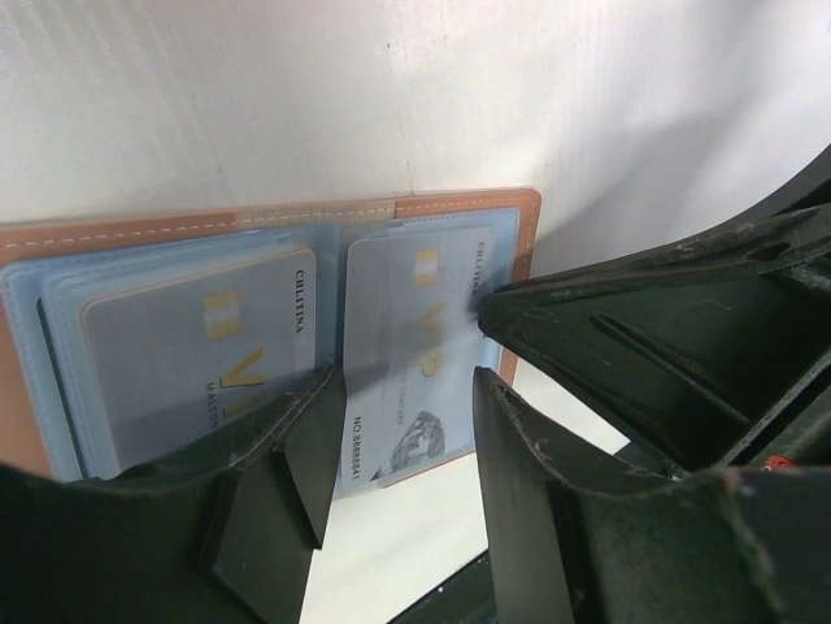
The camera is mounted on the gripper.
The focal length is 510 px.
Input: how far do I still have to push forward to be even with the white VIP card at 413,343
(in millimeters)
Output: 15 mm
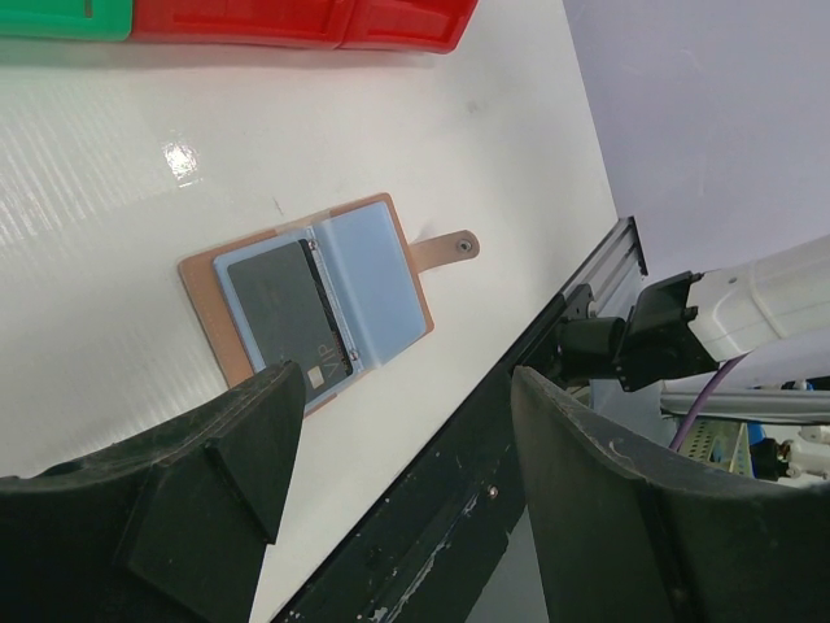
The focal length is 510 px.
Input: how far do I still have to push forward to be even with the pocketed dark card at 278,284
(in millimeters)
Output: 103 mm
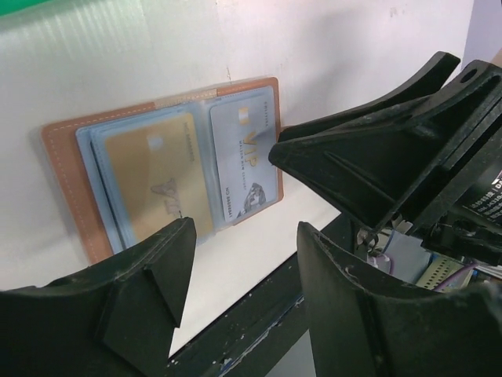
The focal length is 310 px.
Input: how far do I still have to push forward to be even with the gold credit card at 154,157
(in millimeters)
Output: 46 mm
